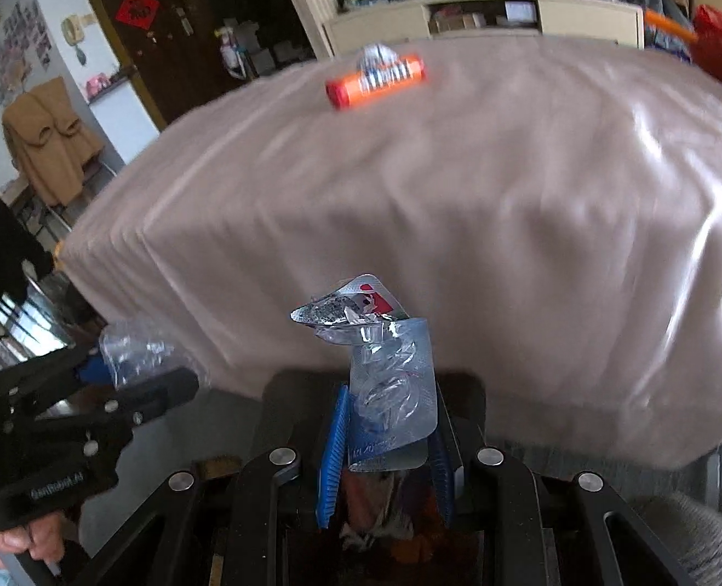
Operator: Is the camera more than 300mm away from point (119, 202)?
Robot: yes
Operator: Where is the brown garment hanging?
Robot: Over a chair
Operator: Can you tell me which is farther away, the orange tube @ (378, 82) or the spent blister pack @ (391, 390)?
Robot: orange tube
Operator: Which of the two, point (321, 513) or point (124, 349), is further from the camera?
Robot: point (124, 349)
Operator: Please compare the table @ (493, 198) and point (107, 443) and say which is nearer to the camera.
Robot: point (107, 443)
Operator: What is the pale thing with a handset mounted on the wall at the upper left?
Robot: A telephone
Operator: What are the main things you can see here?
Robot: I can see a covered table, an orange roll, a crumpled clear plastic package, a black gripper, a brown coat and a wall phone.
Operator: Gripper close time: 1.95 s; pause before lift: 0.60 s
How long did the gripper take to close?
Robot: The gripper took 1.95 s to close.
